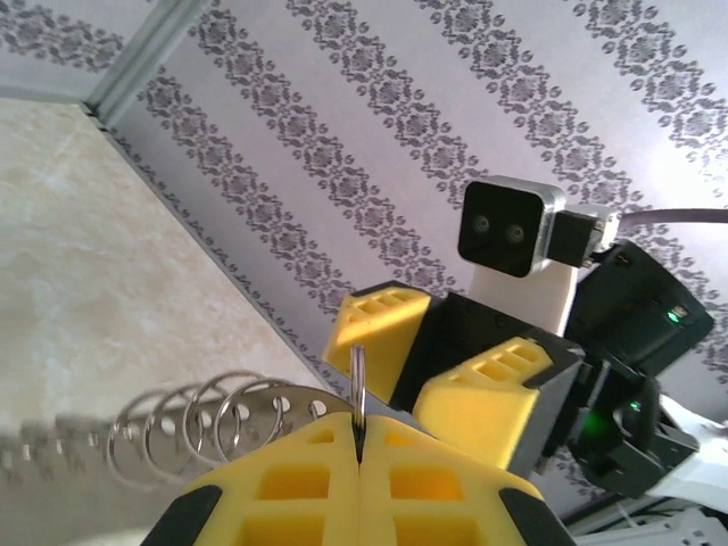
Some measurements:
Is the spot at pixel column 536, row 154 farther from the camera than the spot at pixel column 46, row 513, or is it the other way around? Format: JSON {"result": "spot at pixel column 536, row 154"}
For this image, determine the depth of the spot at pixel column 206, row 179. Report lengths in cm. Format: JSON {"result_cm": 72.2}
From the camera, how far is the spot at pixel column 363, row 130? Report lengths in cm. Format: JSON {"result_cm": 65.2}
